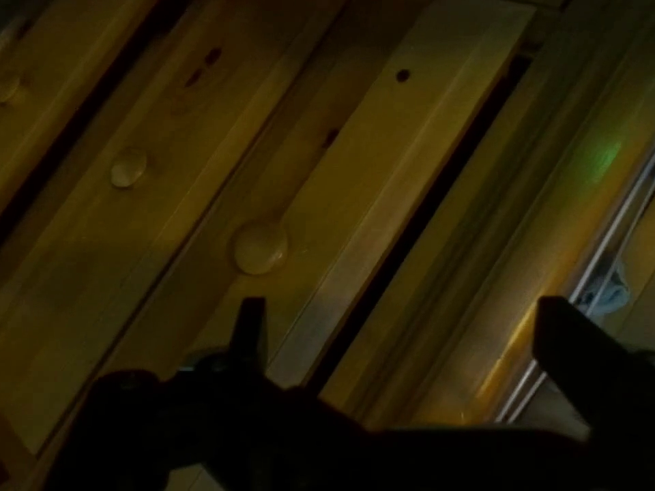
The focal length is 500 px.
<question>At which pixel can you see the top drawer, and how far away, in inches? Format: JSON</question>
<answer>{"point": [357, 184], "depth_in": 14.9}</answer>
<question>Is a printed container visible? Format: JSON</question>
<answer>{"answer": false}</answer>
